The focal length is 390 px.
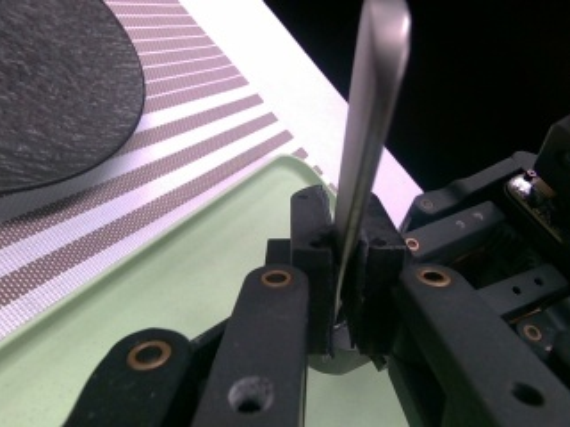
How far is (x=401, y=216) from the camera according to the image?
442 mm

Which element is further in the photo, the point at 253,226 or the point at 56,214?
the point at 253,226

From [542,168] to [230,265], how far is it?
6.78 inches

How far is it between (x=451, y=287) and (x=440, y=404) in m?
0.021

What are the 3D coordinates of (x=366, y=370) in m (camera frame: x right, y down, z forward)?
(0.058, 0.112, 0.273)

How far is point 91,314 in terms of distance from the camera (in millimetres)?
177

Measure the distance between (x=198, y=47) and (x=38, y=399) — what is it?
30.6 cm

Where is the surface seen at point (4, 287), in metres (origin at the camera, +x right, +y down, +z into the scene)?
(-0.119, 0.031, 0.164)

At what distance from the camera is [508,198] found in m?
0.153

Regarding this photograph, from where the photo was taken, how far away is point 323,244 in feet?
0.273

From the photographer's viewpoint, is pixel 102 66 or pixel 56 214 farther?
pixel 102 66

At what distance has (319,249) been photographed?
0.079 metres

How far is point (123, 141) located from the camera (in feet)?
0.705

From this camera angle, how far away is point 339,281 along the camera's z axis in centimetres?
8.9

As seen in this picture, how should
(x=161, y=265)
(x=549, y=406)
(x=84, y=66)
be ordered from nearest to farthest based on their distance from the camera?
(x=549, y=406)
(x=161, y=265)
(x=84, y=66)

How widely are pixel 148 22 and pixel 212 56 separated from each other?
6.1 centimetres

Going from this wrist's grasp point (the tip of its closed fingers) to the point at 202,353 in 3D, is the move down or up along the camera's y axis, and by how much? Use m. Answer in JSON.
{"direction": "down", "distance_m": 0.021}

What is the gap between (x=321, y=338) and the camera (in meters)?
0.086

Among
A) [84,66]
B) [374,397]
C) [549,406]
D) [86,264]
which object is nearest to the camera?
[549,406]

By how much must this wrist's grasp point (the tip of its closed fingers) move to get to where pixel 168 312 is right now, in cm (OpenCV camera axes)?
(-7.2, 4.9, 9.0)

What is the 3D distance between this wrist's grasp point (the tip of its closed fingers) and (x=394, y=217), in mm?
333

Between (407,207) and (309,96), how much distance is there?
0.571ft

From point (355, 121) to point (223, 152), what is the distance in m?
0.247

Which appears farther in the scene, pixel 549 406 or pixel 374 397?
pixel 374 397

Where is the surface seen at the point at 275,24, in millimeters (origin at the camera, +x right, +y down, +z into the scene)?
(-12, -242, 492)

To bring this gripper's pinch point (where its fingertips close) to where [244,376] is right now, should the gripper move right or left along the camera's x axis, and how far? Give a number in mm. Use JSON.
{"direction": "left", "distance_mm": 17}

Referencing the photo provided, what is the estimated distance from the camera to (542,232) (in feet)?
0.466
